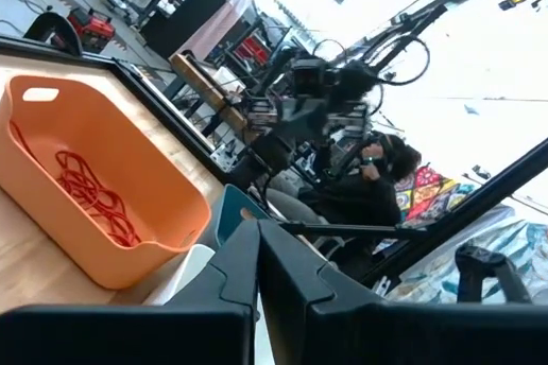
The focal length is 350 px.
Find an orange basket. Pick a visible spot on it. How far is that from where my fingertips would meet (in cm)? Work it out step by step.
Where the fingertips would meet: at (260, 237), depth ≈ 11.0 cm
Orange basket: at (75, 122), depth ≈ 38.7 cm
Ahead = object depth - fingertip depth = 38.7 - 11.0 = 27.7 cm
Right of the fingertips ≈ -18.2 cm
Down from the fingertips ≈ -8.0 cm
Total distance = √(ahead² + right² + down²) = √(27.7² + (-18.2)² + (-8.0)²) = 34.1 cm
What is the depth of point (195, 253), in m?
0.300
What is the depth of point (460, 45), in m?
3.545
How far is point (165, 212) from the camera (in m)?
0.404
